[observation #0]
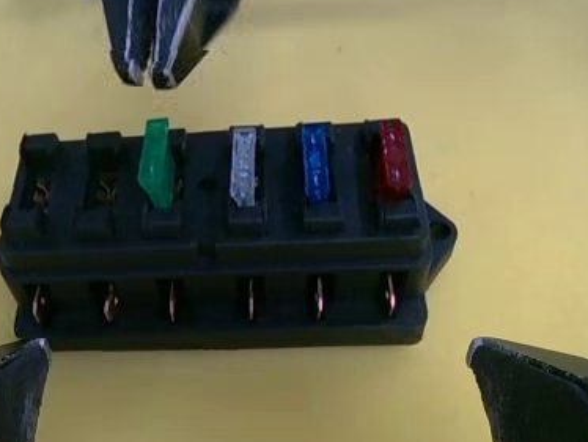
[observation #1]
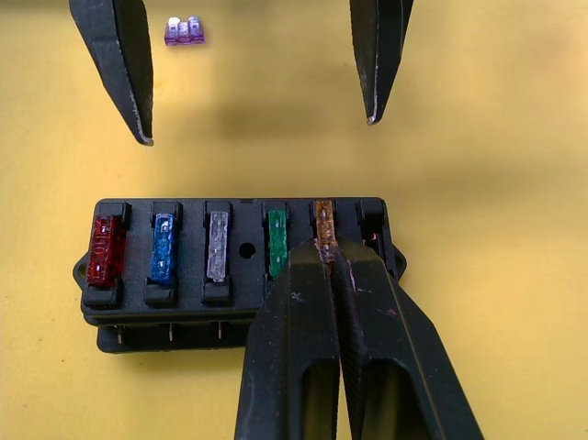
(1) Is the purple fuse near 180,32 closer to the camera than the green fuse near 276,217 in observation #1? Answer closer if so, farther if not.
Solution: farther
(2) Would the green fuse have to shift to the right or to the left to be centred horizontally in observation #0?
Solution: right
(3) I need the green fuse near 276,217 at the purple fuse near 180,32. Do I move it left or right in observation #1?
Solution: left
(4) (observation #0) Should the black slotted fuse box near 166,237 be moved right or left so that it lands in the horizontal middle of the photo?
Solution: right
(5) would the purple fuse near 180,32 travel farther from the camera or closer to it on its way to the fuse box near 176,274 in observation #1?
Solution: closer
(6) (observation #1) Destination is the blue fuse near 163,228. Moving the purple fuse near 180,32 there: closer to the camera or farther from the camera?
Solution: closer
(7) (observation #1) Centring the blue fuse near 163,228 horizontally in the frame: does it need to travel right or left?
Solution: right
